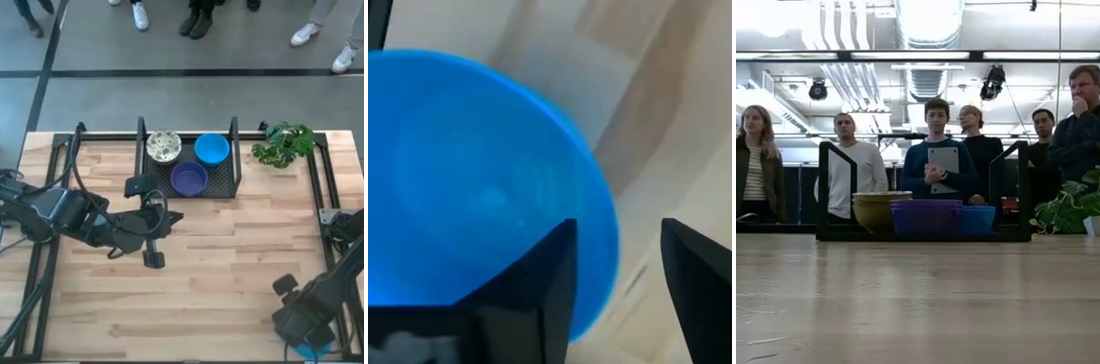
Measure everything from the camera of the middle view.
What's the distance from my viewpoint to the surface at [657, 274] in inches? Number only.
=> 6.1
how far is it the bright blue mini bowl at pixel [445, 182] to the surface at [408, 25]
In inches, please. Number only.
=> 2.6
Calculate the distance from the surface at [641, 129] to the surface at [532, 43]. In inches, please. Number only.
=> 2.1
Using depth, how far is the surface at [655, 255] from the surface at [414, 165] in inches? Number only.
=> 4.6
